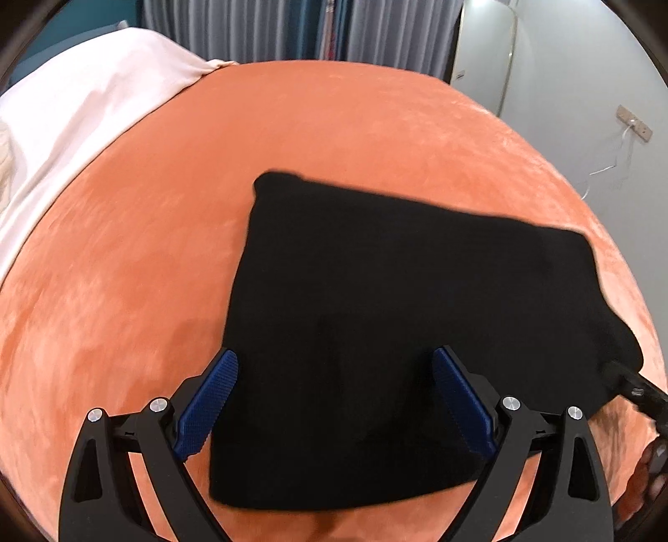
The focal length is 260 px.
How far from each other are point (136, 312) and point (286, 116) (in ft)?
1.383

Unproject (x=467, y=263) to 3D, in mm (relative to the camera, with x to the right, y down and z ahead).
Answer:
(106, -13, 189)

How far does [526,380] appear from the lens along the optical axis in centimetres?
14.0

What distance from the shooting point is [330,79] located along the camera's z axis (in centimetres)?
67.1

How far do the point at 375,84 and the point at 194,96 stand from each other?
57.5 centimetres

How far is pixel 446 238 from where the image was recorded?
0.203 meters

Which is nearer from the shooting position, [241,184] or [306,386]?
[306,386]

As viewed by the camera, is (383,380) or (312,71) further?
(312,71)

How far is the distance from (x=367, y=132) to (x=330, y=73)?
0.639 meters

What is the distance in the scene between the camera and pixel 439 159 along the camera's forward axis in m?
0.353

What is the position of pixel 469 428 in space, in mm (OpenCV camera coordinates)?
(47, 52, 71)

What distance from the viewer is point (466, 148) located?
1.333 feet

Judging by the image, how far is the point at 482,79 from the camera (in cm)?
153.5

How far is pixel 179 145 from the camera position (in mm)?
335

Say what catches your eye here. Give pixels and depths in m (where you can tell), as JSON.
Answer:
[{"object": "pale wall", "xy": [584, 83]}, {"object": "orange bedspread", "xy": [334, 125], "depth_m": 0.393}, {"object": "white sheet", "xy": [83, 104]}]

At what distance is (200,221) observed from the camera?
22.6 centimetres

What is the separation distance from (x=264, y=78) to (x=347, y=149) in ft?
2.081

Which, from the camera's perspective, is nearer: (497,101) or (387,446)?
(387,446)
